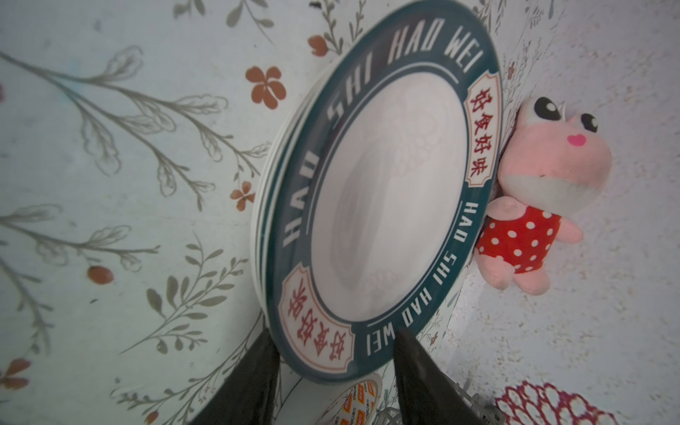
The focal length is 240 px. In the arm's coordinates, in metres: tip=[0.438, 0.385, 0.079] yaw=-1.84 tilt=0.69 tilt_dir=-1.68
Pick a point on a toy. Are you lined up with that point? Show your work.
Toy: at (544, 184)
Going straight down, the gripper lands at: (274, 275)
Gap right in the image: about 0.275 m
Gap up in the image: about 0.012 m
Image right, in the arm's axes = (cos(yaw), sin(yaw)) = (cos(-1.84), sin(-1.84)) = (-0.266, -0.964)
Image up, in the arm's axes = (-sin(yaw), cos(yaw)) = (0.964, -0.266)
Move = gap right * image right + gap up * image up = 0.275 * (-0.266, -0.964) + 0.012 * (0.964, -0.266) = (-0.062, -0.268) m
Goal = tip + move = (0.438, 0.385) + (-0.062, -0.268) = (0.376, 0.117) m
Distance to move = sqrt((-0.062)^2 + (-0.268)^2) = 0.275 m
Lined up (within 0.02 m)? 0.275 >= 0.02, so no
